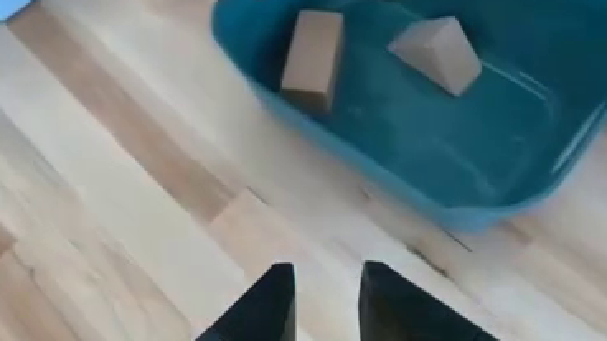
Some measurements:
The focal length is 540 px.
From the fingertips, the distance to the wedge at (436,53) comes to 26.9 cm.
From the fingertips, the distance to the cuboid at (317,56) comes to 25.3 cm.
